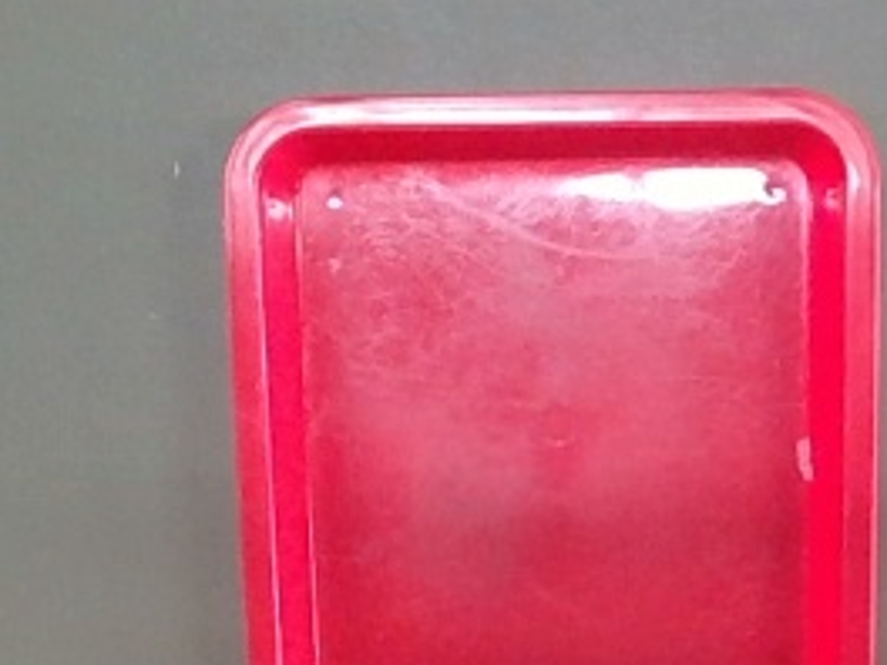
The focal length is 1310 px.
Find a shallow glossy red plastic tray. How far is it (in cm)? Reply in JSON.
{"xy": [559, 330], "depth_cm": 56.0}
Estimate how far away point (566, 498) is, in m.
0.570
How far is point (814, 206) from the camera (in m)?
0.550
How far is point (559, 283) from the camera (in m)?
0.558
